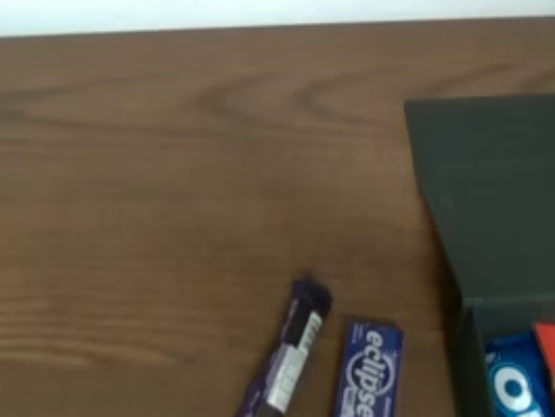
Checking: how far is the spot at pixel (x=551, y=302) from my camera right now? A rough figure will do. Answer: 42 centimeters, roughly.
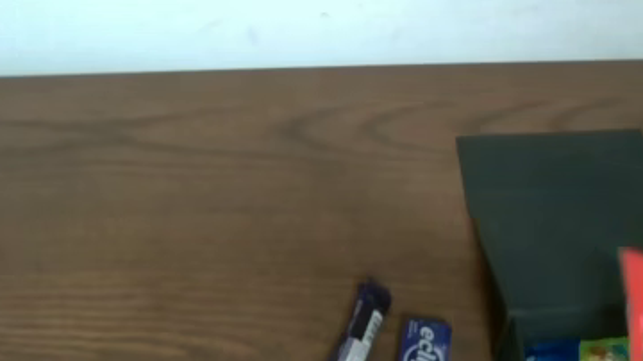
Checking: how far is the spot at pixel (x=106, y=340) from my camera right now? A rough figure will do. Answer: 51 centimeters, roughly.
